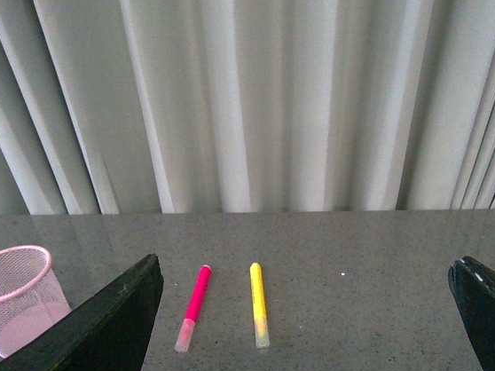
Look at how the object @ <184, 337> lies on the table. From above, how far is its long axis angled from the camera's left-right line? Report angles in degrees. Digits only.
82

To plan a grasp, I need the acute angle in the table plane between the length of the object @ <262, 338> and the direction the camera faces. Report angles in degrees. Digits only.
1

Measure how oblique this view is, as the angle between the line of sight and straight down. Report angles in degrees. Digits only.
62

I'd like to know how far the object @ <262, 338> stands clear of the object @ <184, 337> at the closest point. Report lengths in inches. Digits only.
2.3

